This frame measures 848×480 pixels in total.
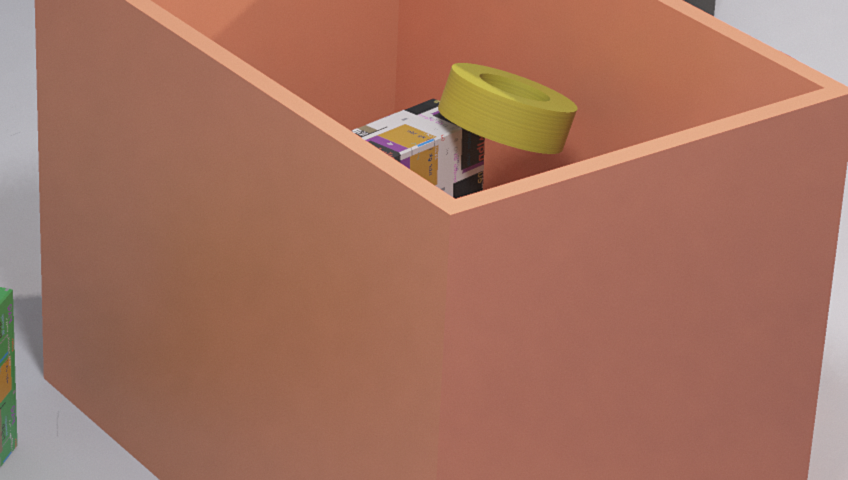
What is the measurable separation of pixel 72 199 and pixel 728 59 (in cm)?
29.9

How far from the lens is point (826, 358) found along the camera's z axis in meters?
1.363

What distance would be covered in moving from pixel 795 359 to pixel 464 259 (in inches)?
7.93

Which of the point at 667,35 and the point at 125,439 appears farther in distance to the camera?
the point at 125,439

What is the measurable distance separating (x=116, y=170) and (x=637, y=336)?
9.87 inches

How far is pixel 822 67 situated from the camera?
5.462 feet

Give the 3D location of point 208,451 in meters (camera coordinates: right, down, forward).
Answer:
(-0.092, 0.090, 1.199)

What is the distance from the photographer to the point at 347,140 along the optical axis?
1.051m

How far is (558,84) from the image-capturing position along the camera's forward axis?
4.113 feet

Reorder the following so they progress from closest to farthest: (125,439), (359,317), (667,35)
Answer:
(359,317) → (667,35) → (125,439)

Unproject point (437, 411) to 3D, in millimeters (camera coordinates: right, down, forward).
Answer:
(5, 63, 1042)

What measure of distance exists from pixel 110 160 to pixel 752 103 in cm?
27.5

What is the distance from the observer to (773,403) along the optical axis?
1159mm

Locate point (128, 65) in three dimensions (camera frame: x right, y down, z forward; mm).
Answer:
(-123, -72, 1170)

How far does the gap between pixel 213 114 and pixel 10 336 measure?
17.2 cm

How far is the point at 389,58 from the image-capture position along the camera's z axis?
4.434ft

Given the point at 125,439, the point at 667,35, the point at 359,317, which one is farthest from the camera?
the point at 125,439

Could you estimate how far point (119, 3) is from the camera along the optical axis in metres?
1.163

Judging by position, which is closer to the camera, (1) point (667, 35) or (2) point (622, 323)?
(2) point (622, 323)

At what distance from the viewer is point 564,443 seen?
1.090 m

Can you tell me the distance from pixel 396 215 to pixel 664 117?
206 millimetres

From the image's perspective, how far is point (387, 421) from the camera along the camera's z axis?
42.23 inches

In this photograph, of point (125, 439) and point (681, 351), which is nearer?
point (681, 351)
